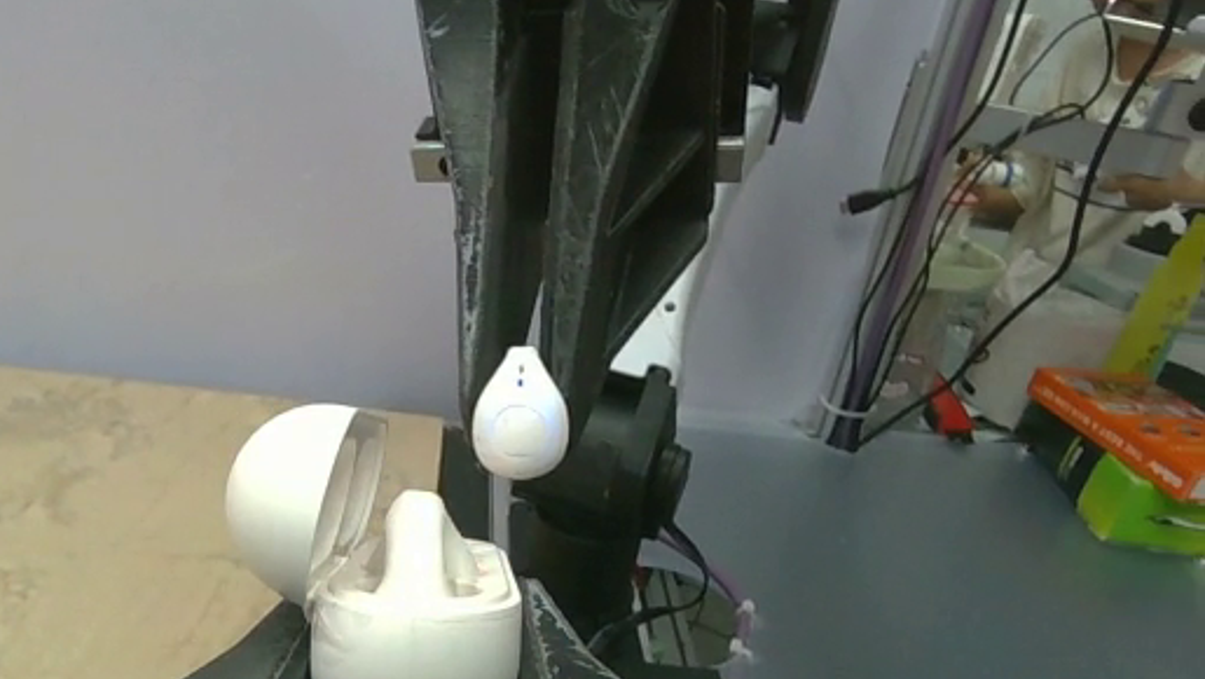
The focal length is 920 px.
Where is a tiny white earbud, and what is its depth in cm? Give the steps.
Pixel: (520, 420)
Edge pixels: (519, 347), (519, 478)
Size in the image = 478 - 347 = 131 px
True size ~ 2.2 cm
Distance = focal length * true size / size in the image = 920 * 2.2 / 131 = 15.5 cm
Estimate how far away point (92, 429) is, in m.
0.657
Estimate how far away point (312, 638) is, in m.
0.113
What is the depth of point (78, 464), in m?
0.613
